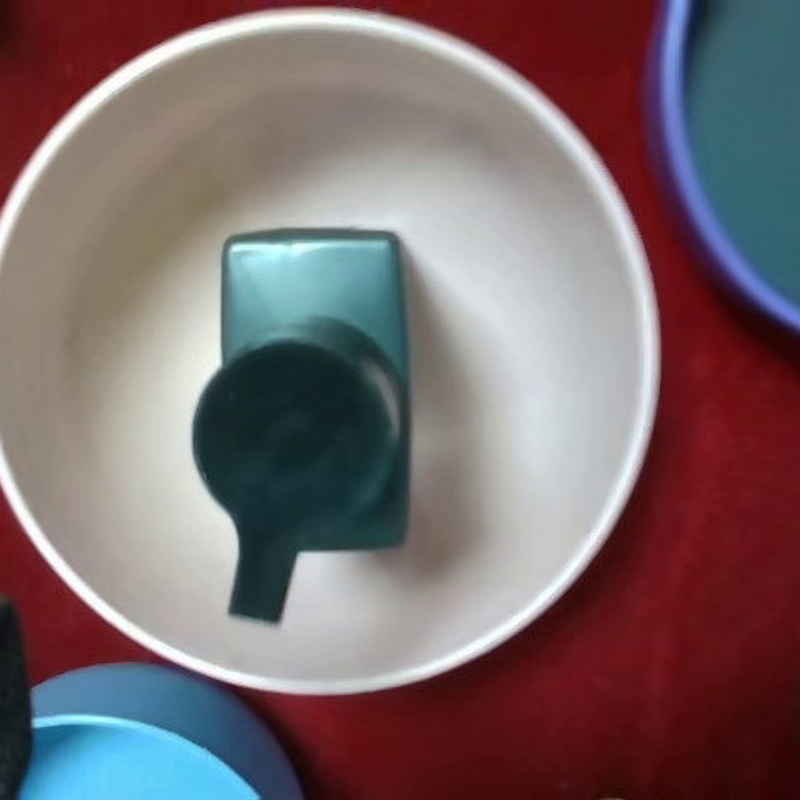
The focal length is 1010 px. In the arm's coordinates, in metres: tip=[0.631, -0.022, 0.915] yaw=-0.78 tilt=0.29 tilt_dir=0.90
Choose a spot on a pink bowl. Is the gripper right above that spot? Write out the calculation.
Pink bowl: at (575, 249)
Going straight down, the gripper lands at: (392, 512)
Error right in the image: about 0.044 m
Error up in the image: about 0.052 m
Image right, in the arm's axes = (cos(yaw), sin(yaw)) = (cos(-0.78), sin(-0.78)) = (0.711, -0.703)
Image up, in the arm's axes = (-sin(yaw), cos(yaw)) = (0.703, 0.711)
Move = error right * image right + error up * image up = 0.044 * (0.711, -0.703) + 0.052 * (0.703, 0.711) = (0.068, 0.006) m
New position = tip + move = (0.631, -0.022) + (0.068, 0.006) = (0.699, -0.016) m
Distance to move = sqrt(0.068^2 + 0.006^2) = 0.068 m
Lined up (within 0.02 m)? 0.068 >= 0.02, so no
